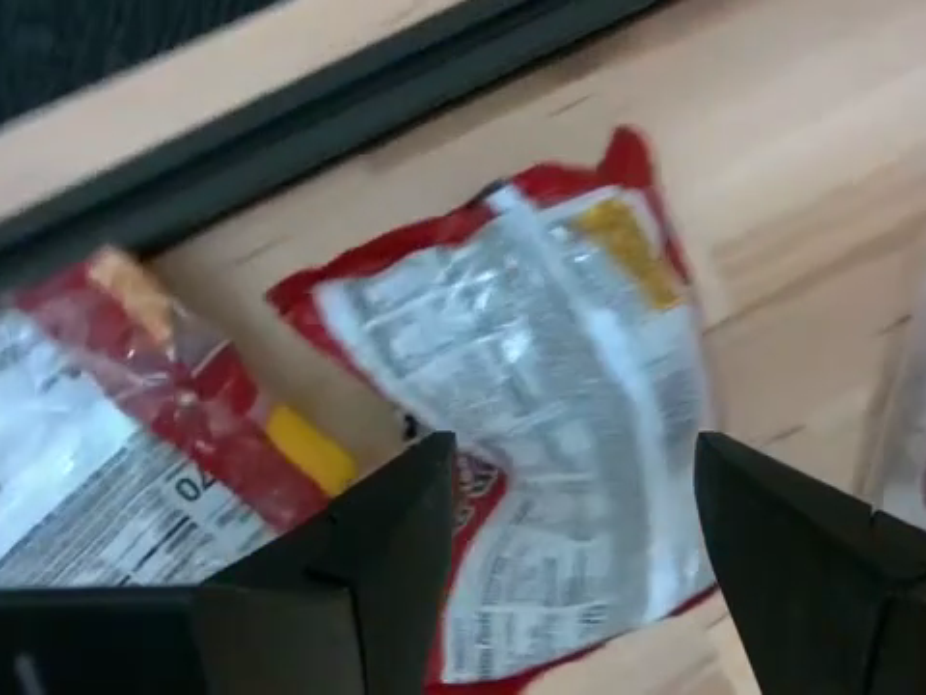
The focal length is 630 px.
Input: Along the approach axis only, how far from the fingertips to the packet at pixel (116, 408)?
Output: ~3.8 cm
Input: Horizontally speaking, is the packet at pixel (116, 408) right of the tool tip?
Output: no
